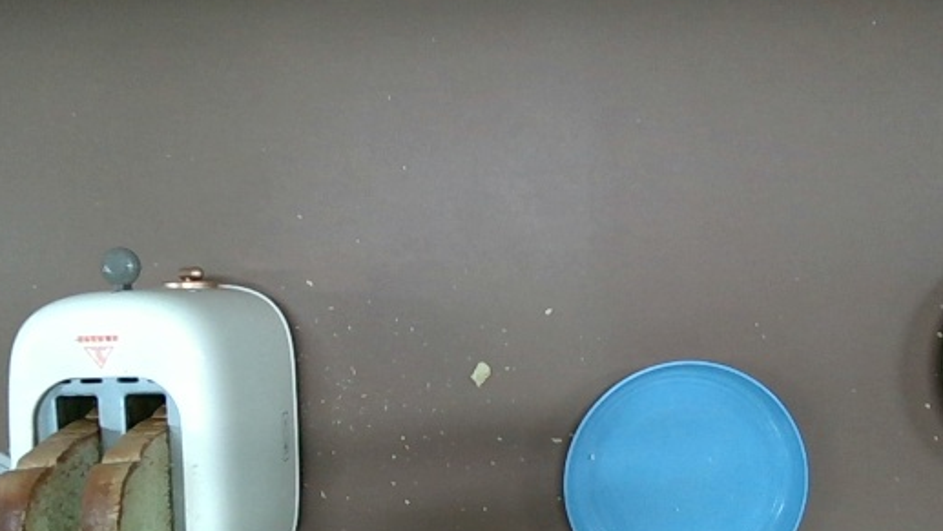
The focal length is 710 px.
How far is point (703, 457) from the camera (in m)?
0.58
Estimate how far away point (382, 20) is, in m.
0.56
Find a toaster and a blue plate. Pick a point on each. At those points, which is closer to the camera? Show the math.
Toaster: at (197, 347), depth ≈ 42.4 cm
Blue plate: at (686, 458), depth ≈ 58.3 cm
Compare the depths: 42.4 < 58.3
Closer: toaster
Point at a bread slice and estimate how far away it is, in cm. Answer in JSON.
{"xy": [35, 499], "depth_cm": 36.5}
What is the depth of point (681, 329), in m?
0.58
